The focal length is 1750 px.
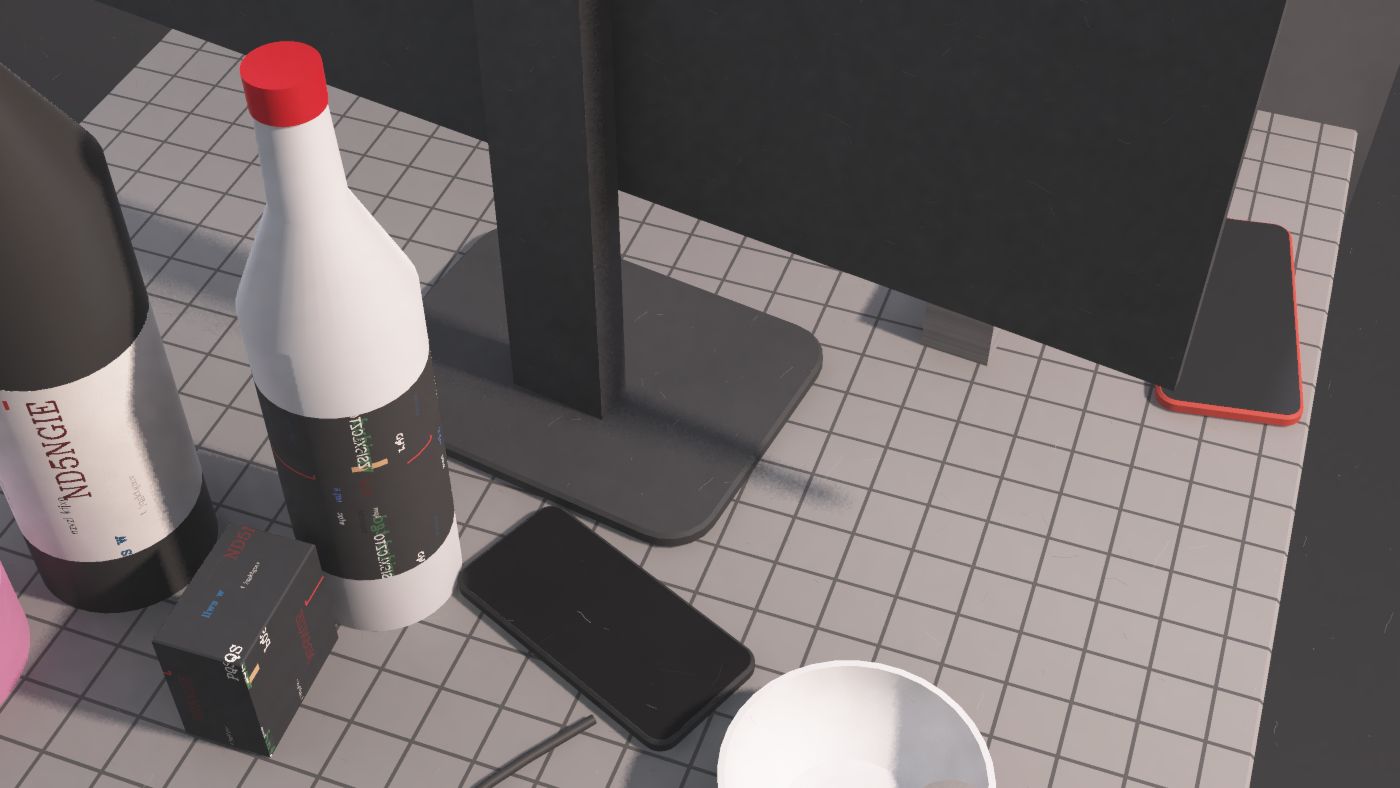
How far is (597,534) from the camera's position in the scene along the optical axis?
2.856ft

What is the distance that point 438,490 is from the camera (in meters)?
0.801

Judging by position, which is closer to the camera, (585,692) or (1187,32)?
(1187,32)

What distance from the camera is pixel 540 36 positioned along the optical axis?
757mm

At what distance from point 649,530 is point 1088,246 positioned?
270 millimetres

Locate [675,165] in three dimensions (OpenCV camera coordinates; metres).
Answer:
(-0.011, -0.105, 0.807)

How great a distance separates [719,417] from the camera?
921 mm

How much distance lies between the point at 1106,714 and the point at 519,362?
34.6 centimetres

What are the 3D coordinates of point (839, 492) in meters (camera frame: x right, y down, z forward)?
(0.072, 0.051, 0.899)

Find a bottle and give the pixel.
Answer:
(342, 363)

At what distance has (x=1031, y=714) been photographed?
31.78 inches

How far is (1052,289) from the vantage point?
743 mm

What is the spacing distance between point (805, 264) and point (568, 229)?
0.224 meters

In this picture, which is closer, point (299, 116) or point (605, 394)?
point (299, 116)

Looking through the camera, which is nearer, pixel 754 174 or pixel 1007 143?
pixel 1007 143

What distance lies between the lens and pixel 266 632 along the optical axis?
2.475 feet

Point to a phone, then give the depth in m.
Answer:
(607,627), 0.830 m

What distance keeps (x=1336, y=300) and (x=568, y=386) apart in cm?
159.3

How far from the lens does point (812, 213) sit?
784 mm
